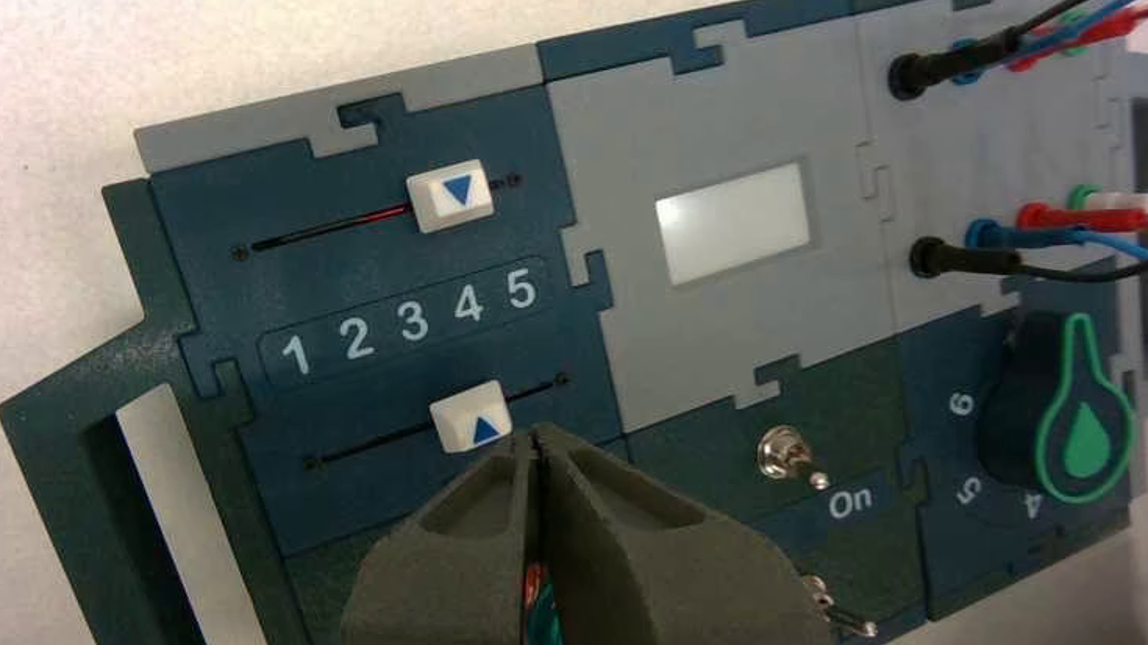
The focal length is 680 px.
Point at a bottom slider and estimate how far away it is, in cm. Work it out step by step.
Location: (472, 419)
Opposite edges: (437, 431), (506, 405)
Size in the image = √((506 - 437)² + (431 - 405)²) = 74 px
Actual size ≈ 1.9 cm
Depth = focal length × actual size / size in the image = 680 × 1.9 / 74 = 17.5 cm
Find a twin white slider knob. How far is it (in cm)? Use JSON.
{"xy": [458, 197], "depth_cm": 15.7}
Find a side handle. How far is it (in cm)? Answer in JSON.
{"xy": [80, 477], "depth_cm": 15.7}
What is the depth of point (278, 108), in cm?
15.8
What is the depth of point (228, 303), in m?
0.16
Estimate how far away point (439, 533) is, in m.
0.09
